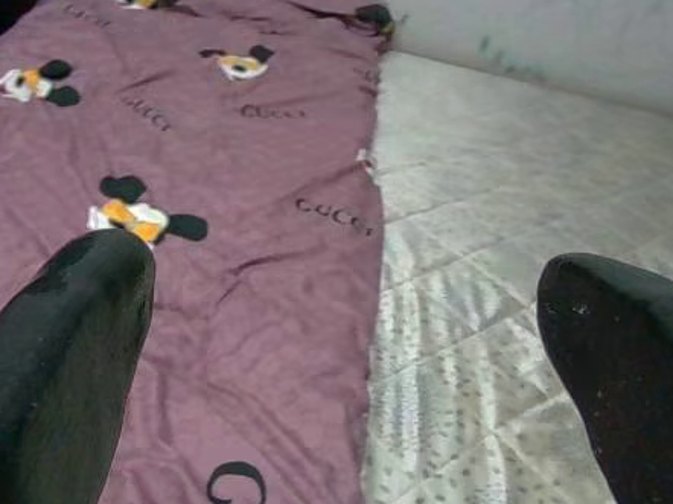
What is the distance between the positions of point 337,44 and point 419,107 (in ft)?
0.654

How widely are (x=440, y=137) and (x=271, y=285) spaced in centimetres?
53.6

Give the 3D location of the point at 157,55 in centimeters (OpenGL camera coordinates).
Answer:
(-29.2, 32.0, -97.5)

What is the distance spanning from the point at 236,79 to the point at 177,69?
9.5 cm

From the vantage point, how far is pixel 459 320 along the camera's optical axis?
68.1 cm

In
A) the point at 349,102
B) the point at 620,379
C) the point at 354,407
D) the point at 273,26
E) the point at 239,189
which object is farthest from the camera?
the point at 273,26

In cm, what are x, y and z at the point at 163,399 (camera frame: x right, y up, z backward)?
(-13.7, -11.6, -48.6)

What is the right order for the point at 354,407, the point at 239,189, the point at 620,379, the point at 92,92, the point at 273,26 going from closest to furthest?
the point at 620,379
the point at 354,407
the point at 239,189
the point at 92,92
the point at 273,26

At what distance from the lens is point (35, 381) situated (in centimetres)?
6.2

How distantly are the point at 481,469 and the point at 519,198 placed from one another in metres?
0.501

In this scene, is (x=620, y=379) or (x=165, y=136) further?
(x=165, y=136)

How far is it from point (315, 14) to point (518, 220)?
0.617m

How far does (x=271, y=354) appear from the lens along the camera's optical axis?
21.42 inches

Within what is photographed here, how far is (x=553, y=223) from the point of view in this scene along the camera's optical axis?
896 millimetres

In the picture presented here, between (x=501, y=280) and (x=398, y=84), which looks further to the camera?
(x=398, y=84)

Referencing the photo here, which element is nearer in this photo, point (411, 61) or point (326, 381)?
point (326, 381)

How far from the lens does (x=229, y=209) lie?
70.8 cm

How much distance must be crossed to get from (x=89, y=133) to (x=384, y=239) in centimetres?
40.0

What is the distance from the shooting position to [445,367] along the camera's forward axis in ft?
2.034

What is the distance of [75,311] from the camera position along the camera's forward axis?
7.2 centimetres

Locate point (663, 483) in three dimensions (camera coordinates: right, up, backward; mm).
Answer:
(37, -26, -73)

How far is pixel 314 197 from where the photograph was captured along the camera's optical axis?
0.762 meters

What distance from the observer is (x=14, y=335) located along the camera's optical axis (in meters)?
0.066
